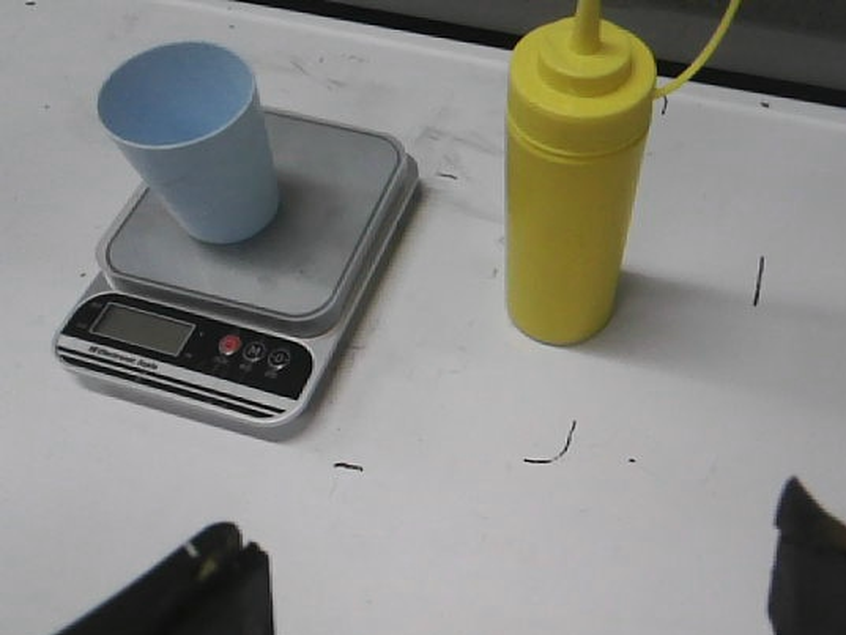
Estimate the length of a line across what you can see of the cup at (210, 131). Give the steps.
Actual size ≈ 7.0 cm
Opposite edges: (145, 181), (258, 96)
Size in the image = √((258 - 145)² + (181 - 96)²) = 141 px
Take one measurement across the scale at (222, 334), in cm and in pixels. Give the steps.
Actual size ≈ 14.9 cm
Opposite edges: (125, 207), (354, 316)
Size in the image = √((354 - 125)² + (316 - 207)²) = 254 px
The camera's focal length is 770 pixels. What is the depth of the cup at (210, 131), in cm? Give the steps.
Depth = focal length × actual size / size in the image = 770 × 7.0 / 141 = 38.2 cm
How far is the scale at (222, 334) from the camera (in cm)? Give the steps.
Depth = focal length × actual size / size in the image = 770 × 14.9 / 254 = 45.2 cm
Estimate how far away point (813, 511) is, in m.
0.111
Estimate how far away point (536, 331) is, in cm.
43.7
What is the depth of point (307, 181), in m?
0.459
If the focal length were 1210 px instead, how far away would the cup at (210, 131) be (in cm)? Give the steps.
Depth = focal length × actual size / size in the image = 1210 × 7.0 / 141 = 60.1 cm
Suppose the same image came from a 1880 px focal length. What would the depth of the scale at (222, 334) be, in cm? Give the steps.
Depth = focal length × actual size / size in the image = 1880 × 14.9 / 254 = 110.3 cm
